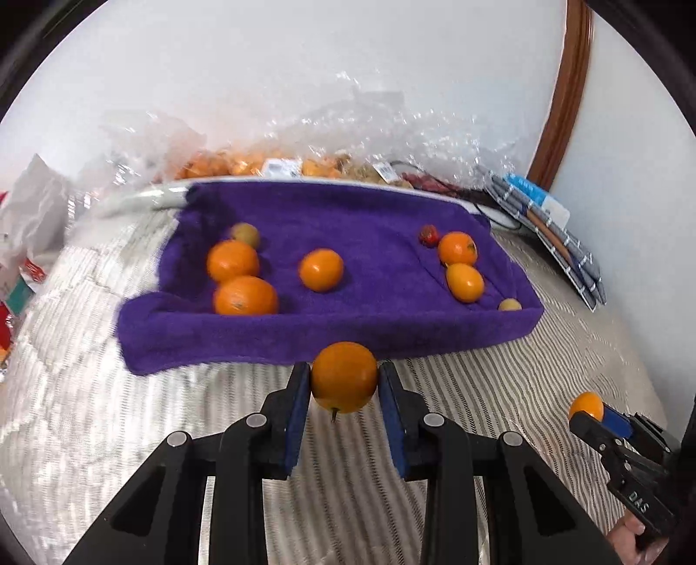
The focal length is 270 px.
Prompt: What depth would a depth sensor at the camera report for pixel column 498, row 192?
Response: The range from the camera to pixel column 498, row 192 is 14.8 inches.

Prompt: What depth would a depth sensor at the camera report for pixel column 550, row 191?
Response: The range from the camera to pixel column 550, row 191 is 20.4 inches.

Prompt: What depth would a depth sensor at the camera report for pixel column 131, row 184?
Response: The range from the camera to pixel column 131, row 184 is 7.9 inches.

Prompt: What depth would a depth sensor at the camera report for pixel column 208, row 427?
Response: The range from the camera to pixel column 208, row 427 is 5.2 inches.

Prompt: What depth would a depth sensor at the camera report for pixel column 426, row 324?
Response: The range from the camera to pixel column 426, row 324 is 6.8 inches.

